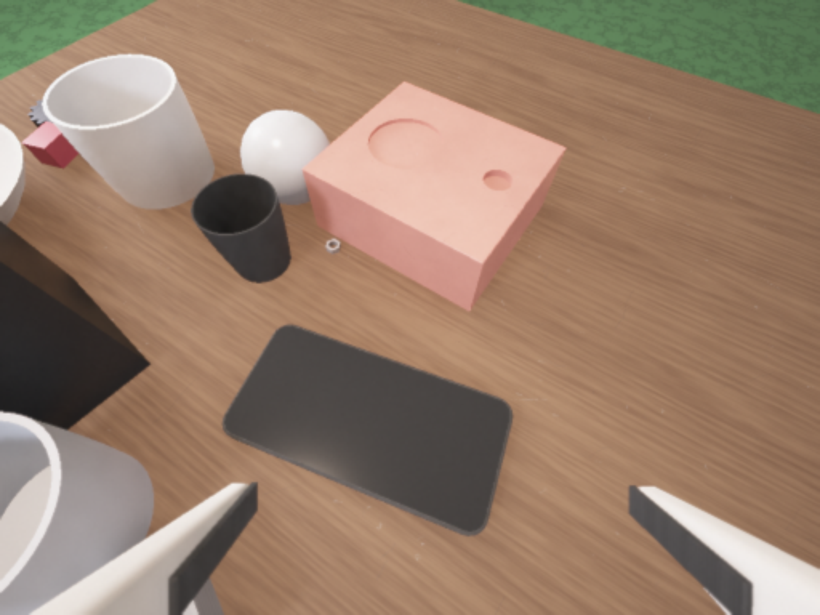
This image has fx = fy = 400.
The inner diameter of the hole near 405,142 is 53 millimeters.
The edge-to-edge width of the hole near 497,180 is 20 millimeters.
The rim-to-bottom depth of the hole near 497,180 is 6 millimeters.
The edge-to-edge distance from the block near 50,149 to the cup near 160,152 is 48 millimeters.
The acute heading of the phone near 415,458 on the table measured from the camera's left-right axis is 20 deg.
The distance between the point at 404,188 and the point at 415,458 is 165 millimeters.
